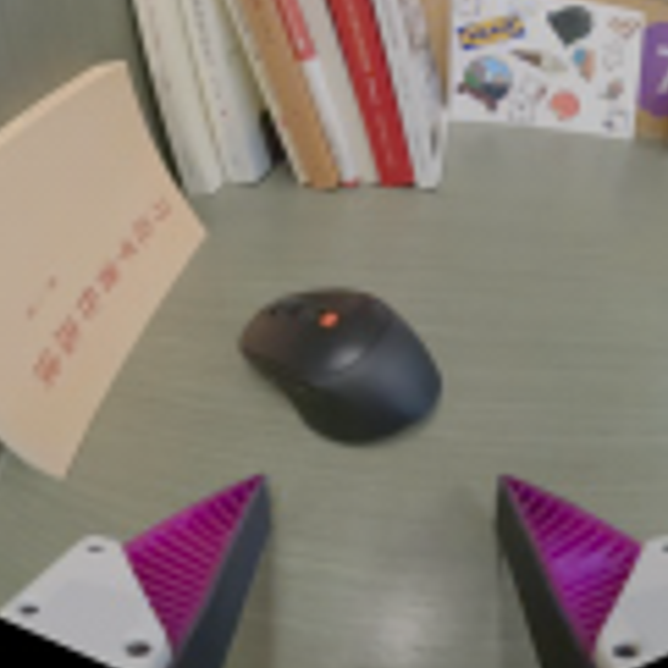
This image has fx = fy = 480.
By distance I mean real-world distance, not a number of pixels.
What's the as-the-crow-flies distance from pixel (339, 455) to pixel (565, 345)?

0.140 metres or so.

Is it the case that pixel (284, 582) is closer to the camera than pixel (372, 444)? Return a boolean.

true

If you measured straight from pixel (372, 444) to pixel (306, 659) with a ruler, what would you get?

It's about 0.107 metres.

